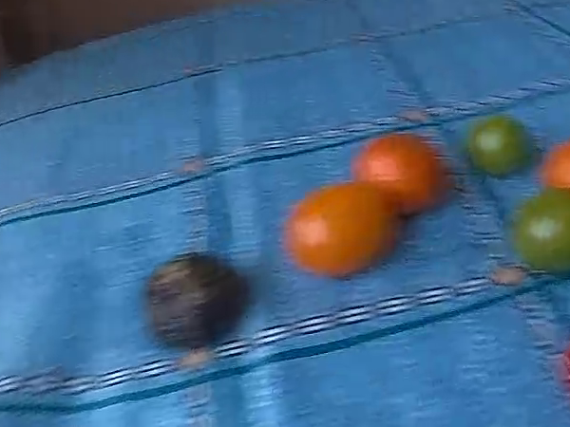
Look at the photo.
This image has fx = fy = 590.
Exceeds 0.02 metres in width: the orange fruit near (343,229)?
yes

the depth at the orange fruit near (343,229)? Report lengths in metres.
0.219 metres

